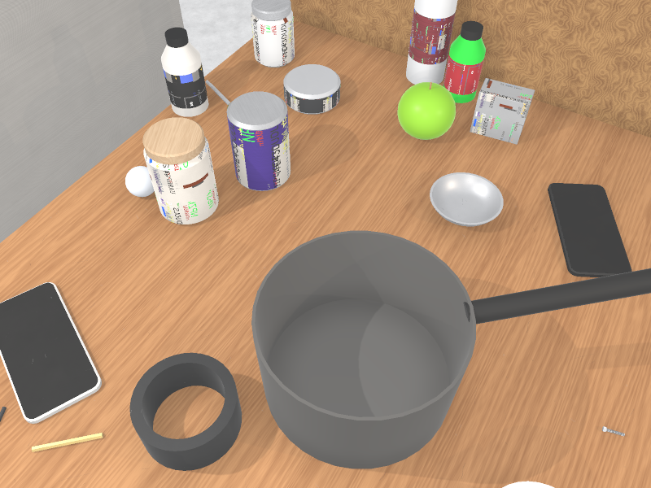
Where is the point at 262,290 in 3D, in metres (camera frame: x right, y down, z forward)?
(-0.058, 0.043, 0.568)

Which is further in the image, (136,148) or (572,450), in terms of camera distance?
(136,148)

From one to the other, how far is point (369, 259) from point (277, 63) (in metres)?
0.469

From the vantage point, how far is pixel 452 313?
0.601 m

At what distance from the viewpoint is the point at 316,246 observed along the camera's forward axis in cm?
60.9

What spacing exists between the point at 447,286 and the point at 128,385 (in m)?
0.338

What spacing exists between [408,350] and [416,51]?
0.487m

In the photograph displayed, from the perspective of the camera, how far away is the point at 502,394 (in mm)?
623

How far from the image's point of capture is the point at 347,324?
0.672m

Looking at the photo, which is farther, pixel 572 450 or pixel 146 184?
pixel 146 184

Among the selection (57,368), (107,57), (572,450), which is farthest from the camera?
(107,57)

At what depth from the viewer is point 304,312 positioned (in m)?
0.680

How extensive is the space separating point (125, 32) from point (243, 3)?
178.8 cm

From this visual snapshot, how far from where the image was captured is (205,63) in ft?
8.130

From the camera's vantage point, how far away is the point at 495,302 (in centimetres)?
55.2

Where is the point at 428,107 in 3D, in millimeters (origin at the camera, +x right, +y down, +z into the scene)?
(138, -182, 819)

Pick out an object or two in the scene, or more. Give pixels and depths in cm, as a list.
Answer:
- pot (381, 342): 65.7 cm

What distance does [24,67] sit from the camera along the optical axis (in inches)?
38.60
